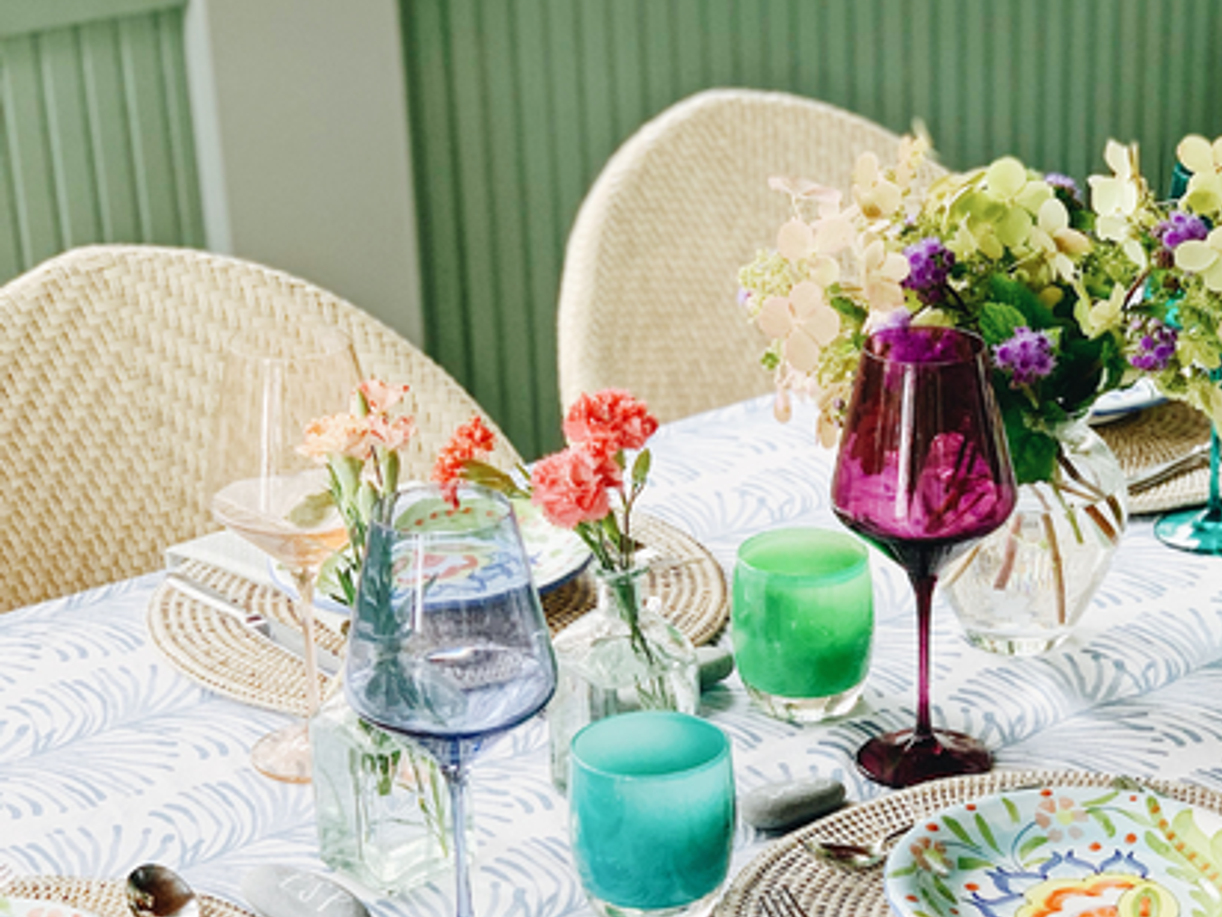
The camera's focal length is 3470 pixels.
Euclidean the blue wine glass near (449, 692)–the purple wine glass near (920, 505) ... 0.31 metres
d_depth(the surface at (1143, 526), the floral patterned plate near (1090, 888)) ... 0.50 metres
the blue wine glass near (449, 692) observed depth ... 1.58 metres
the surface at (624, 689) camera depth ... 1.80 metres
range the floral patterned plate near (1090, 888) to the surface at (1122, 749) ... 0.20 metres
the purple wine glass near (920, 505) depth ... 1.77 metres
